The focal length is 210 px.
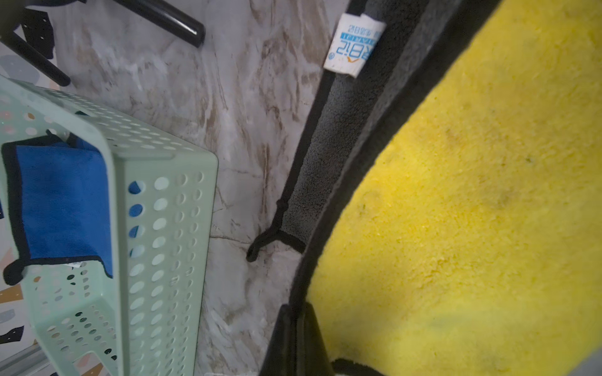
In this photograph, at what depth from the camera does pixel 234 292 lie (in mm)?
204

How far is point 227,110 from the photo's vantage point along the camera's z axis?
0.555 feet

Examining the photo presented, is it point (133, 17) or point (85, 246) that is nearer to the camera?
point (133, 17)

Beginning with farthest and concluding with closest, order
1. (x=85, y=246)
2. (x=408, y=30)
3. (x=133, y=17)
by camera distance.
(x=85, y=246)
(x=133, y=17)
(x=408, y=30)

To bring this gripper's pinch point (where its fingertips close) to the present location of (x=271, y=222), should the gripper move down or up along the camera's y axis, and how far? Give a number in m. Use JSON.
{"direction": "up", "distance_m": 0.028}

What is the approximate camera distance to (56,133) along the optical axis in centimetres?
24.6

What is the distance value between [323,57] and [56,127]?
31.6 centimetres

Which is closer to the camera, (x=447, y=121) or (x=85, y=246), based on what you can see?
(x=447, y=121)

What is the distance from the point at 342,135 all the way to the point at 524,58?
0.078 metres

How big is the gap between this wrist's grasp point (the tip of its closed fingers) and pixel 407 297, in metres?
0.057

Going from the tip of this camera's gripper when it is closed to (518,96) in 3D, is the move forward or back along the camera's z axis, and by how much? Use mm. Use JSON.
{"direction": "back", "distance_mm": 18}

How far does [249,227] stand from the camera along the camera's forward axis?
0.591 feet

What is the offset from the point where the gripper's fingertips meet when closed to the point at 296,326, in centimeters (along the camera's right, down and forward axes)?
(-0.1, -0.5, -1.7)

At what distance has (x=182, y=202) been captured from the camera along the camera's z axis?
0.508 feet

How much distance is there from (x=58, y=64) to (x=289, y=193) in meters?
0.373

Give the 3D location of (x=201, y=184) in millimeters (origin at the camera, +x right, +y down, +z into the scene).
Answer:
(-76, -7, 166)

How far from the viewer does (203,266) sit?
0.209m

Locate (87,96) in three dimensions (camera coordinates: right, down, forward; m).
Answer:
(-0.263, -0.114, 0.263)

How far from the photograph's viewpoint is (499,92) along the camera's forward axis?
0.078 m

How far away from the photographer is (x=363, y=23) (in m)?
0.111

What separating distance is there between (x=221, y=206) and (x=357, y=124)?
0.132 metres

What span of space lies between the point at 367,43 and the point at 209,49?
0.124 m

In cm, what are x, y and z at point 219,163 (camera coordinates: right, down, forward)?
(-6.8, -2.4, 18.2)

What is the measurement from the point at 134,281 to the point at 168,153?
85 mm

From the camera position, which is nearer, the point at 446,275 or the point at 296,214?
the point at 446,275

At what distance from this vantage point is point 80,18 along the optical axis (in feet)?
0.781

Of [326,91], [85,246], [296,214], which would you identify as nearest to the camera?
[326,91]
